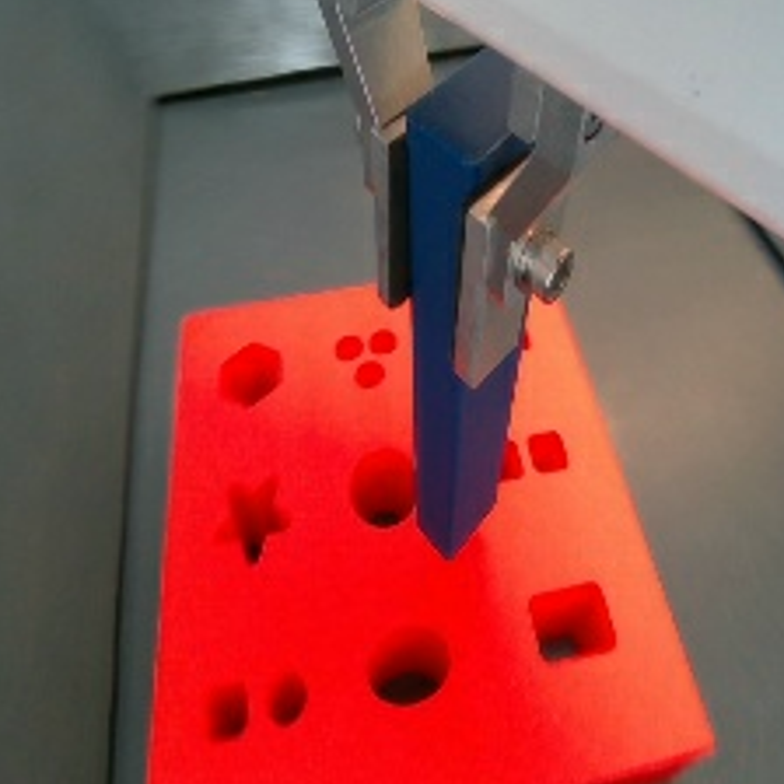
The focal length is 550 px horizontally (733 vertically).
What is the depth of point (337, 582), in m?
0.255
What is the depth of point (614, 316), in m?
0.405
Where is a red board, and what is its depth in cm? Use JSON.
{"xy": [330, 687], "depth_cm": 23.3}
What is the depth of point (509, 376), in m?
0.177
